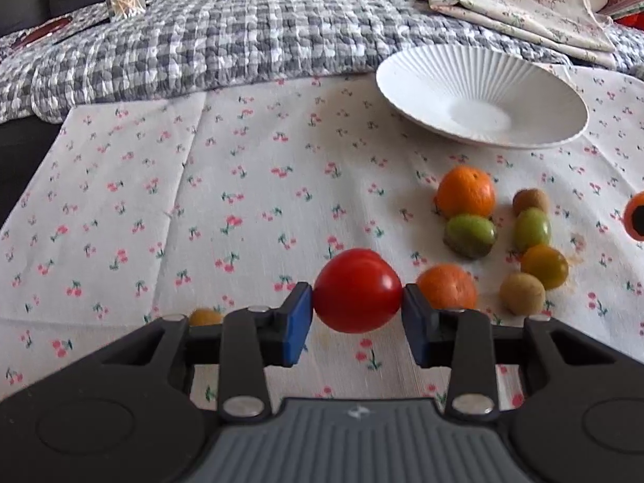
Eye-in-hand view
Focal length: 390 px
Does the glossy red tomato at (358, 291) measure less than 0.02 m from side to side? no
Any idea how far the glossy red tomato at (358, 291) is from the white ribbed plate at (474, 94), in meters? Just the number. 0.34
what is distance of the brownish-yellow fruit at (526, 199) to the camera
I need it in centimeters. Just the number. 27
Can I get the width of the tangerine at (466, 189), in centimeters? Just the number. 4
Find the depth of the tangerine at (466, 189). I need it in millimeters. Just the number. 262
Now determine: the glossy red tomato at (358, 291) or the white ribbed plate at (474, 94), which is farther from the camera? white ribbed plate
